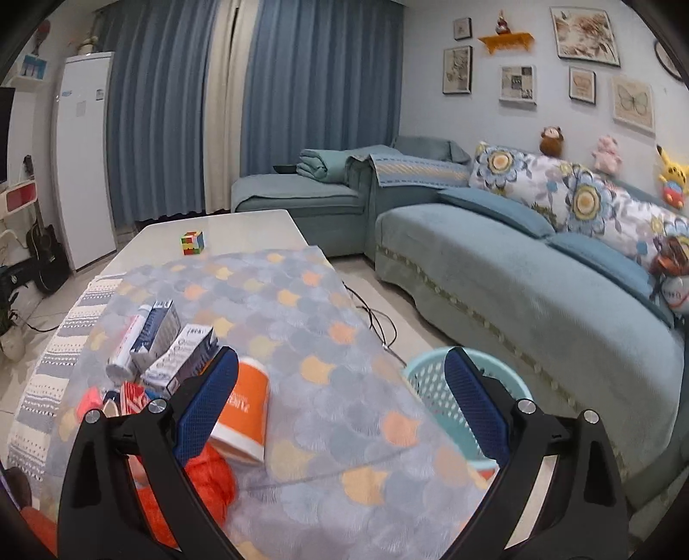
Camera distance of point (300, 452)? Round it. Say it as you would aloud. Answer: twenty-four centimetres
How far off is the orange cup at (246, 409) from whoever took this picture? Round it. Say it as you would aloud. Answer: twenty-four centimetres
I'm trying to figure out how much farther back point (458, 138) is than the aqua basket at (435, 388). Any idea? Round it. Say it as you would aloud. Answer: one hundred nineteen centimetres
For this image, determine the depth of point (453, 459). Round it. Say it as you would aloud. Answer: twenty-three centimetres
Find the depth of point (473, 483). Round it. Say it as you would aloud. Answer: twenty centimetres
